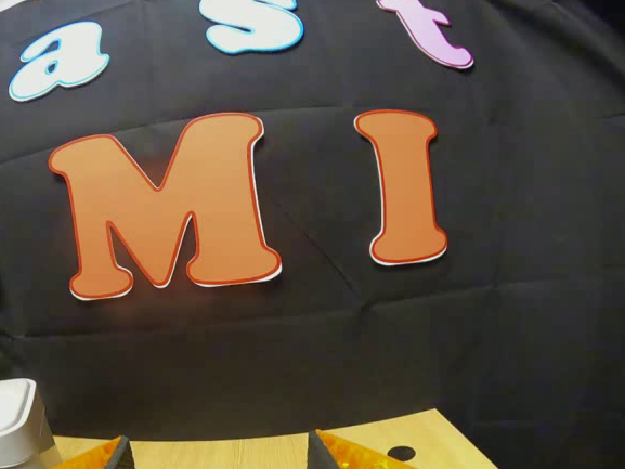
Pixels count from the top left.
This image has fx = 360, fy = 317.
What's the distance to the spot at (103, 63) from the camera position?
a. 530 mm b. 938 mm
a. 530 mm
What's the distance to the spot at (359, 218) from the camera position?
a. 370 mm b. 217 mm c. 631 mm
c. 631 mm
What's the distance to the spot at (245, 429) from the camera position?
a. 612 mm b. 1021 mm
a. 612 mm
